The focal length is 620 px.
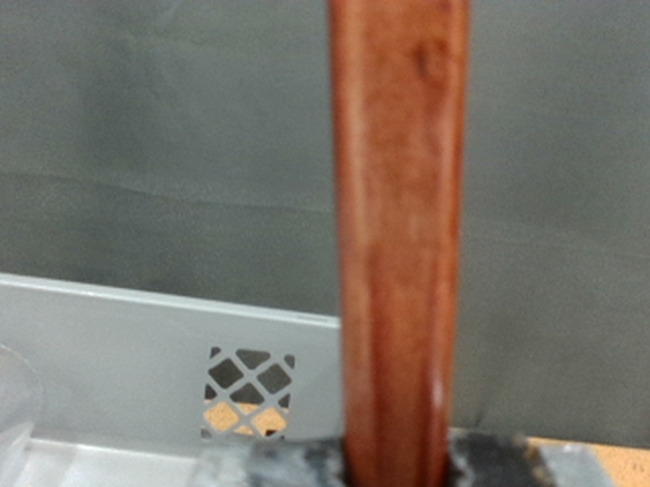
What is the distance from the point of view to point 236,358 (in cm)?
43.4

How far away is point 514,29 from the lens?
0.525 m

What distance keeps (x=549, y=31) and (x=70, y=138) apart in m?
0.420

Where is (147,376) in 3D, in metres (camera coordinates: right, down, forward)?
(-0.132, 0.094, 0.437)

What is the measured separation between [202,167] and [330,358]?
0.719 feet

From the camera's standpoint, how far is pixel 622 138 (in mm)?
556

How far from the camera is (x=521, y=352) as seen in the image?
0.619m

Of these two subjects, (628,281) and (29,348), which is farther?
(628,281)

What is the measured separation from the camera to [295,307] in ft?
1.953

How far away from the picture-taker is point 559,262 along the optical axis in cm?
59.0

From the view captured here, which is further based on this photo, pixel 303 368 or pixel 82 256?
pixel 82 256

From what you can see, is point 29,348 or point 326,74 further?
point 326,74

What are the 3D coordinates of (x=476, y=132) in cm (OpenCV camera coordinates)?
(12.4, -9.7, 55.0)

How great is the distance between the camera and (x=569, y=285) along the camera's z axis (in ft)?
1.961

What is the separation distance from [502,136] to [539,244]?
10.9 cm

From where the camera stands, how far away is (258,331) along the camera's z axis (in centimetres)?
43.0

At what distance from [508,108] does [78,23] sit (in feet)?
1.211

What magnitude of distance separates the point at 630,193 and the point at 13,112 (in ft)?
1.810

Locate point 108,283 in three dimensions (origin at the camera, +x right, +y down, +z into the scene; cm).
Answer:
(-21.2, 3.8, 58.4)

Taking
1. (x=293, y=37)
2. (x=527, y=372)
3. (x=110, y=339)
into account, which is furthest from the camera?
(x=527, y=372)

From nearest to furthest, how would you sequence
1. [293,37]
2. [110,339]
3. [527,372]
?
[110,339]
[293,37]
[527,372]

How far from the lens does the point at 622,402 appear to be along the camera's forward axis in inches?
25.15

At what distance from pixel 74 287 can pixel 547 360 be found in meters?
0.444
